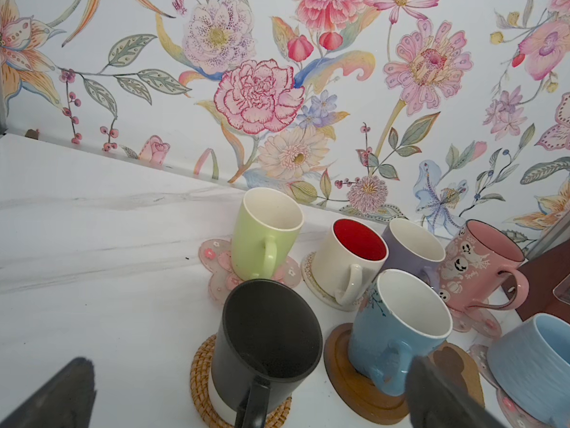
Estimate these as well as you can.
**Question:** Tell me the gap between the fingertips and the rattan coaster at <202, 362>. A rough figure will do. Reply in plain English.
**Answer:** The distance from the fingertips to the rattan coaster at <202, 362> is 11 in.

**Question:** Is the black mug leftward or rightward of the gripper? Reply in plain English.
**Answer:** To grasp the black mug, the jaws have to slide right.

**Question:** In the direction the gripper is pointing, how far off is the black mug? A rough figure will do. Reply in plain English.
**Answer:** For the fingertips to be even with the black mug, the arm must advance 7 in.

